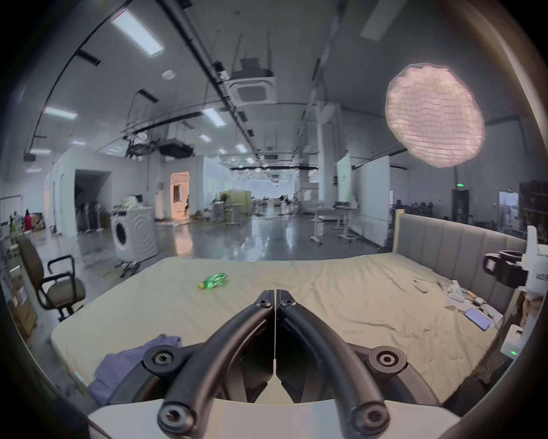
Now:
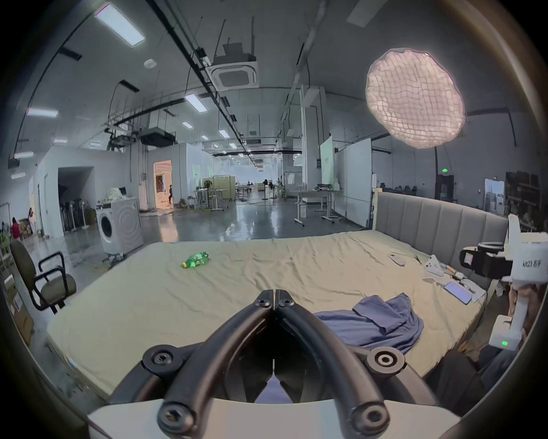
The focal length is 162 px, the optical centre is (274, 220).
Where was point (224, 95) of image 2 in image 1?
[241, 109]
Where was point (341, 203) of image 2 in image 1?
[358, 221]
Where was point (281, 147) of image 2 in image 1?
[297, 162]
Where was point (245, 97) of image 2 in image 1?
[263, 112]
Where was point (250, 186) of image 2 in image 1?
[266, 201]
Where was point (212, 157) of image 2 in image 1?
[229, 171]
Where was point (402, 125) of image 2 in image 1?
[423, 144]
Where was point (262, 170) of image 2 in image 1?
[278, 185]
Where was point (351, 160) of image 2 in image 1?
[369, 177]
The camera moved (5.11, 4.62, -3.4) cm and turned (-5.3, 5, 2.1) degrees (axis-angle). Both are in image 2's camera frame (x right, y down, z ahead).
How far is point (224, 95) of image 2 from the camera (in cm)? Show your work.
In image 1: (241, 109)
Lens distortion: too large to triangulate
Estimated depth ≈ 552.7 cm
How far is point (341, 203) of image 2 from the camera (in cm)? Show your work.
In image 1: (358, 221)
Lens distortion: too large to triangulate
Estimated depth ≈ 407.9 cm
